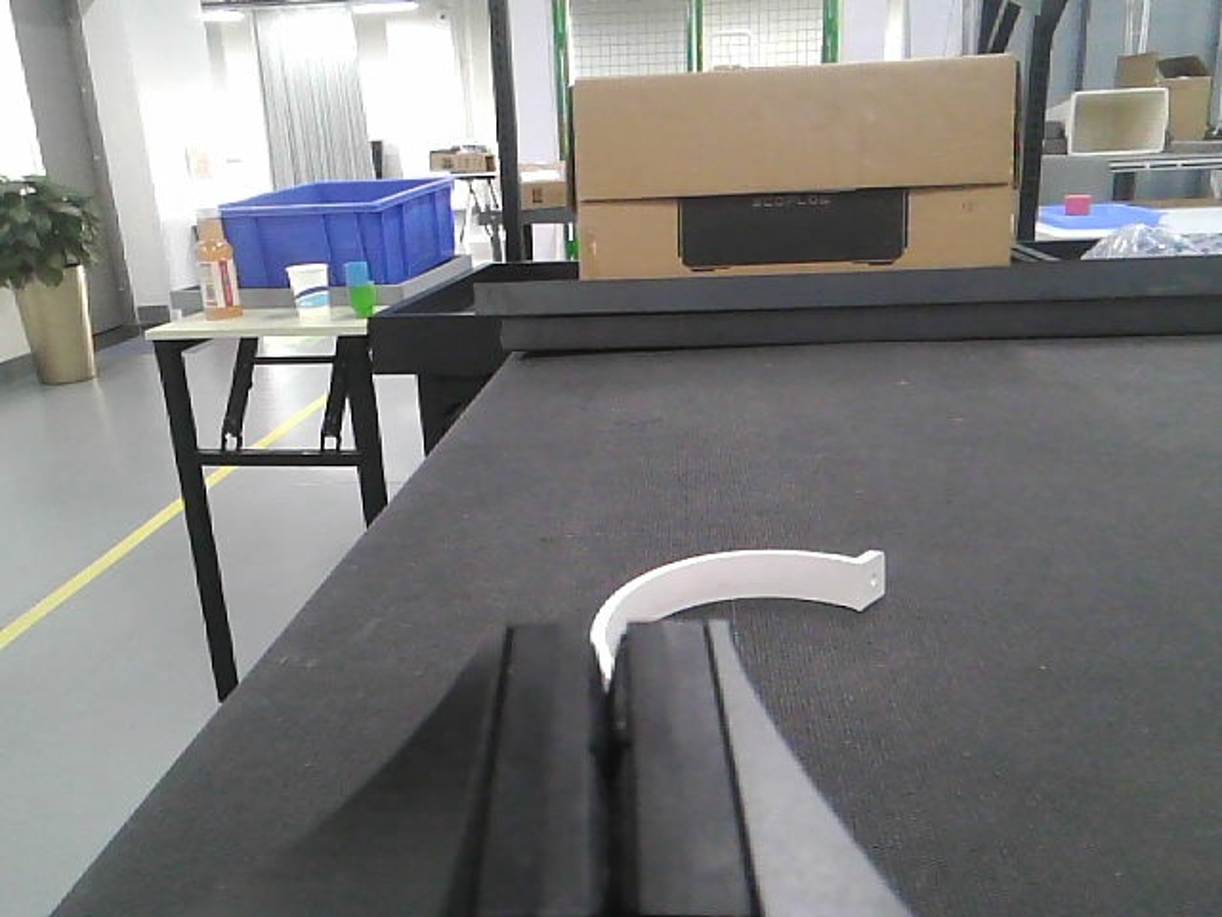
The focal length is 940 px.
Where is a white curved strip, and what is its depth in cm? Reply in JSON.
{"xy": [736, 574], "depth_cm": 49.3}
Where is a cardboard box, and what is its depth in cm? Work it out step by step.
Position in the image: (833, 167)
Opposite edges: (577, 174), (1012, 160)
Apparent span = √((1012 - 577)² + (174 - 160)²) = 435 px
Actual span ≈ 46.6 cm
Depth = focal length · actual span / apparent span = 940 · 46.6 / 435 = 100.7 cm
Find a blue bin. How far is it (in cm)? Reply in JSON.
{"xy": [392, 224], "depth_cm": 183.7}
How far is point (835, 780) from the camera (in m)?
0.35
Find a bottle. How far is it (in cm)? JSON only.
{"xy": [214, 253], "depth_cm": 170.2}
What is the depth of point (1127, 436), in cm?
70.7
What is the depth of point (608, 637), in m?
0.44
